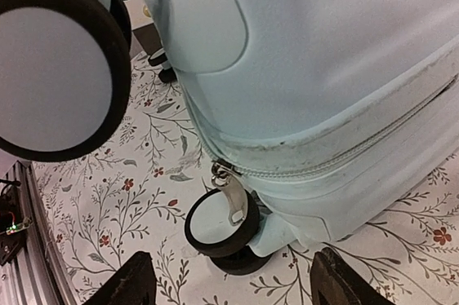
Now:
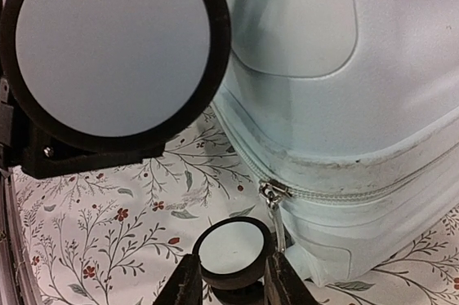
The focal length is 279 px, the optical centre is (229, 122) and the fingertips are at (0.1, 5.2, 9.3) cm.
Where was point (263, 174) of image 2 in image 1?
[213, 154]
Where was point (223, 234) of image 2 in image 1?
[210, 205]
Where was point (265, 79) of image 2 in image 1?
[183, 74]
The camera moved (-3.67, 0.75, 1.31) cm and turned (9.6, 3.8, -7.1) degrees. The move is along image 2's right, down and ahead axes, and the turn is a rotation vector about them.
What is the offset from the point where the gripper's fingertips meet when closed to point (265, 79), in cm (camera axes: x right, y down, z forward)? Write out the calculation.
In image 1: (183, 74)
Lens distortion: small
Corrected for the turn = (183, 74) rotated by (-9.6, -3.8, 7.1) degrees = (168, 114)
Parallax in x = 168 - 265 = -97 px
Pixels from centre = 168 - 229 = -61 px
Depth = (focal length * move right - pixels from centre * move ahead) / parallax = (279 * (-3.67) - (-61) * 1.31) / (-97) = (-1023.93 - (-79.91)) / (-97) = -944.02 / (-97) = 9.7 cm
Right of the camera = (x - centre x) * depth / focal length = (265 - 229) * 9.7 / 279 = 1.3 cm
Down from the camera = (y - centre y) * depth / focal length = (79 - 122) * 9.7 / 279 = -1.5 cm
Offset = (right, down, depth) - fingertips = (1.3, -1.5, 9.7) - (0.1, 5.2, 9.3) = (1.2, -6.7, 0.4) cm
Is that point where the fingertips would close? no
